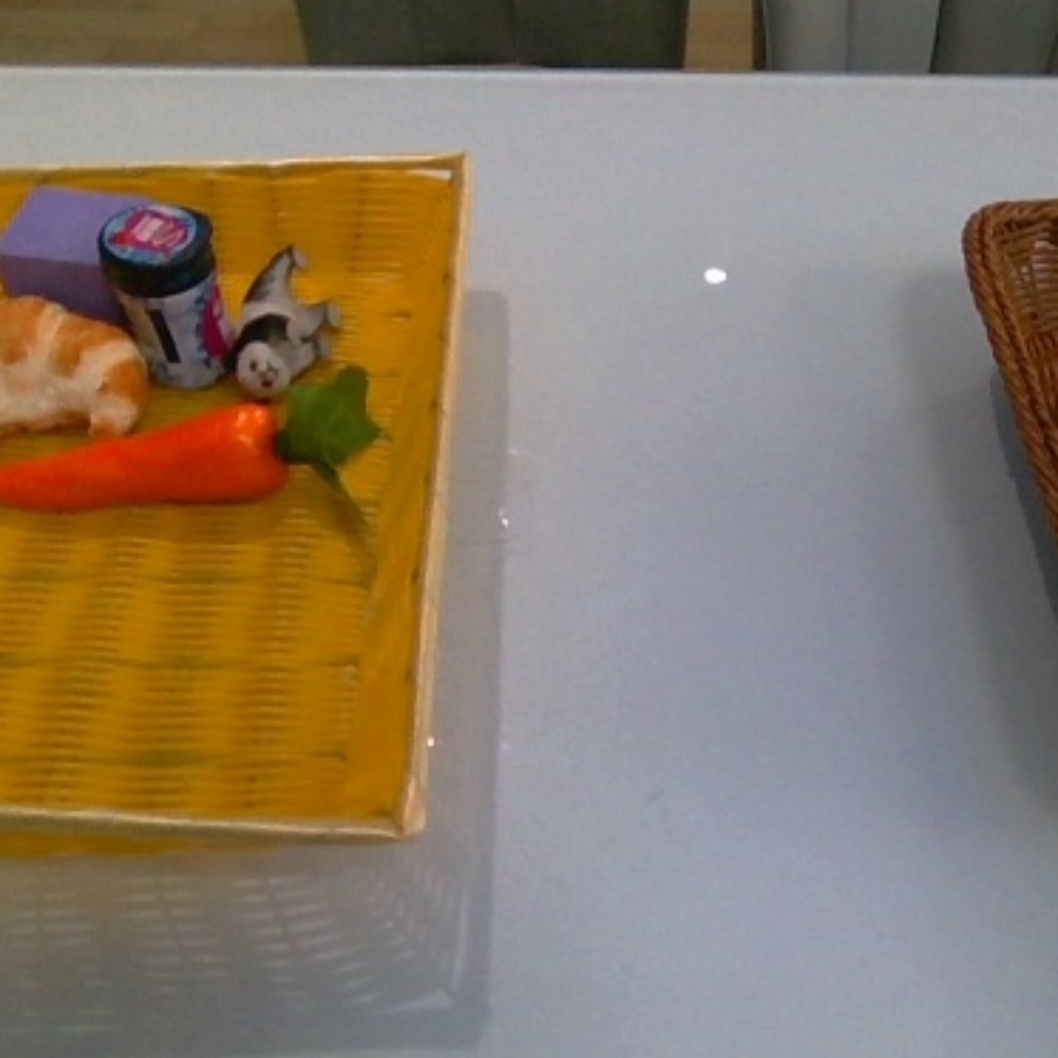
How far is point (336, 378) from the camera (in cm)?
54.0
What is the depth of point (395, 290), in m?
0.614
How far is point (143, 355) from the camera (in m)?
0.551
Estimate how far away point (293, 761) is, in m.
0.433
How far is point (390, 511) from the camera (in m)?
0.489
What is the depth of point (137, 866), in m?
0.429
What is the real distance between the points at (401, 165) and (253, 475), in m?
0.222
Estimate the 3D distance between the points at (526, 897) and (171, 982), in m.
0.135
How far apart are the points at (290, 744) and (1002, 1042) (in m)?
0.294
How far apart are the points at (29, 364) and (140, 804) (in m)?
0.229
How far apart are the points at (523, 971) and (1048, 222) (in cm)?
45.0
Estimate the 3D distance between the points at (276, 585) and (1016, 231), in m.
0.411
